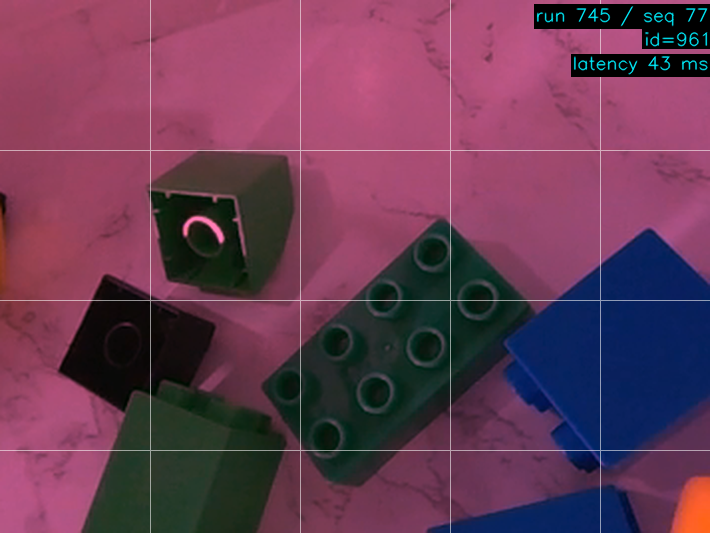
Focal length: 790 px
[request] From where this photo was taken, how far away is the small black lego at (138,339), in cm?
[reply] 22 centimeters.
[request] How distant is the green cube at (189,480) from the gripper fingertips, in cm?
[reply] 10 centimeters.
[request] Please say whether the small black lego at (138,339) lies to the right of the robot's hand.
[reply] No.
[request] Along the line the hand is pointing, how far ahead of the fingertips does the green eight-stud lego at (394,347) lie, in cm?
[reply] 9 centimeters.
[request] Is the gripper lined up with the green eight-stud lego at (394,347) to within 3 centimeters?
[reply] No.
